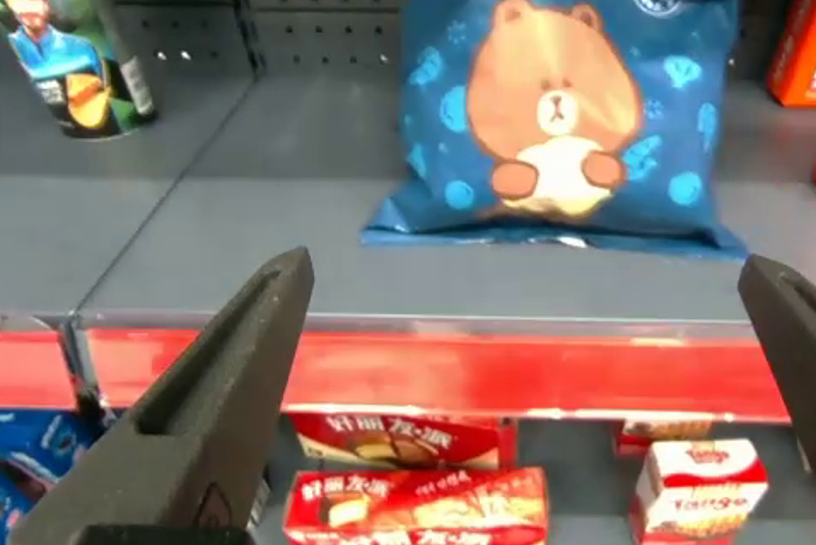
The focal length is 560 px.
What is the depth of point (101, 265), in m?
0.302
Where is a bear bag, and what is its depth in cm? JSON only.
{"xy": [564, 69], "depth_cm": 24.9}
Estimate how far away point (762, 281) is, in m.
0.114
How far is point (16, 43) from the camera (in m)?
0.351
